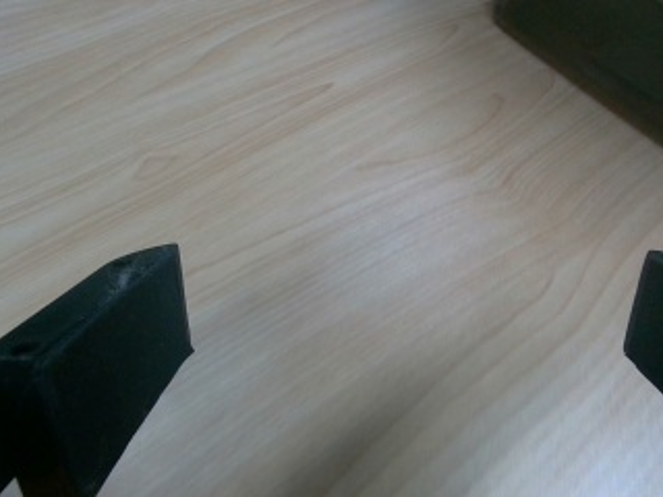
Between the surface at column 537, row 65 and the surface at column 245, row 361, the greater distance from the camera belongs to the surface at column 537, row 65.
When the surface at column 371, row 206 and the surface at column 373, row 56 are compared by camera distance, the farther is the surface at column 373, row 56.
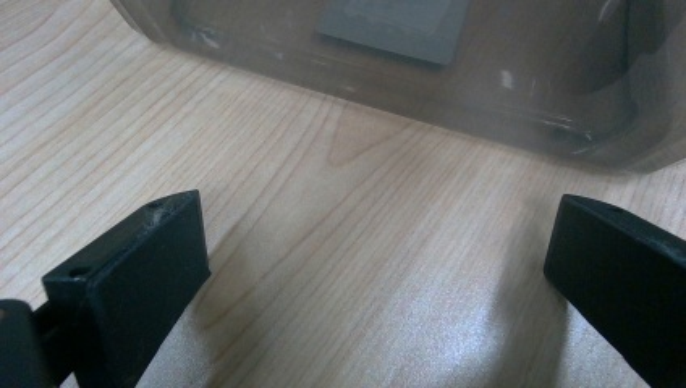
Between the surface at column 486, row 280 and the surface at column 178, row 36, the greater distance from the camera belongs to the surface at column 178, row 36.
When the surface at column 18, row 264 and the surface at column 177, row 65 are compared by camera distance, the farther is the surface at column 177, row 65.
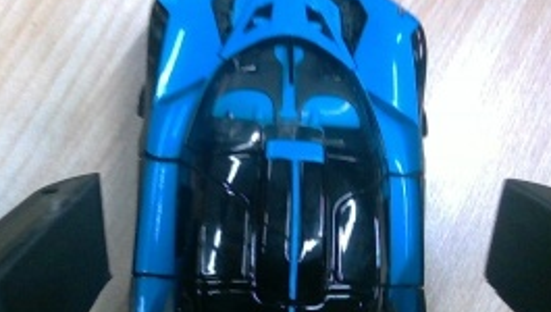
Between the surface at column 441, row 75 and the surface at column 263, row 294, the greater distance from the camera belongs to the surface at column 441, row 75.
